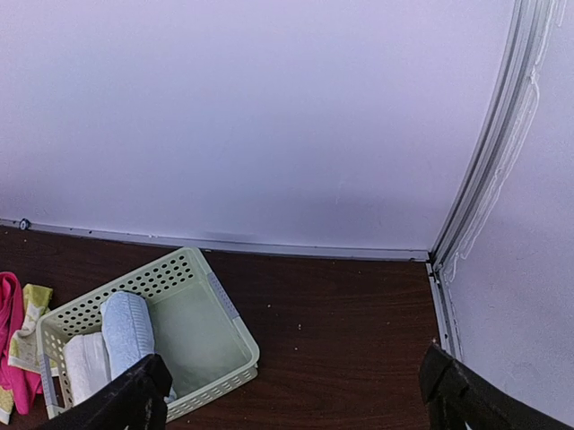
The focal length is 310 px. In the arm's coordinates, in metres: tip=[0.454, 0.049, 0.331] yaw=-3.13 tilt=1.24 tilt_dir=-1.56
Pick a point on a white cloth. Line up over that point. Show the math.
White cloth: pixel (86, 360)
Going straight down, the gripper lands: below the image
Offset right in the image ≈ -0.295 m
Offset up in the image ≈ 0.069 m
Image right, in the arm's axes = (cos(yaw), sin(yaw)) = (cos(-3.13), sin(-3.13)) = (-1.000, -0.012)
Image up, in the arm's axes = (-sin(yaw), cos(yaw)) = (0.012, -1.000)
Move = offset right · image right + offset up · image up = -0.295 · (-1.000, -0.012) + 0.069 · (0.012, -1.000) = (0.296, -0.065) m
Target = tip + move = (0.454, 0.049) + (0.296, -0.065) = (0.750, -0.016) m
Length of the move = √(0.296² + (-0.065)²) = 0.303 m
Lined up before moving (within 0.02 m)? 0.303 ≥ 0.02, so no
